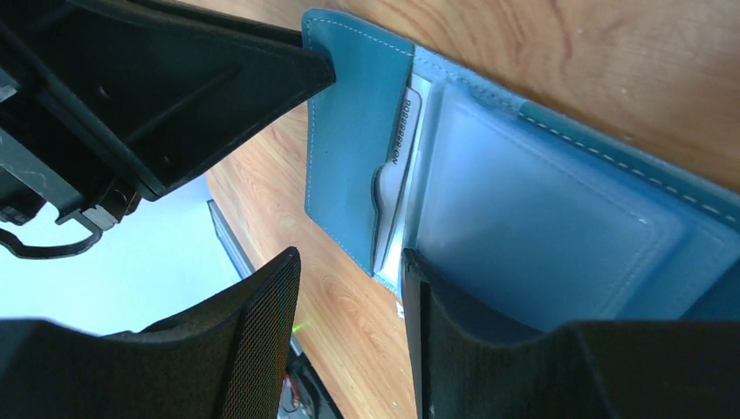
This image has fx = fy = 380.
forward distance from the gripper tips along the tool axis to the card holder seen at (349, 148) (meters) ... 0.039
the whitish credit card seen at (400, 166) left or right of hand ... right
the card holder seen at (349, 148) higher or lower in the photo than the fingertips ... higher
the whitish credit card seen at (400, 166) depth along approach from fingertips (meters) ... 0.018
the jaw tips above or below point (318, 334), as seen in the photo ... above
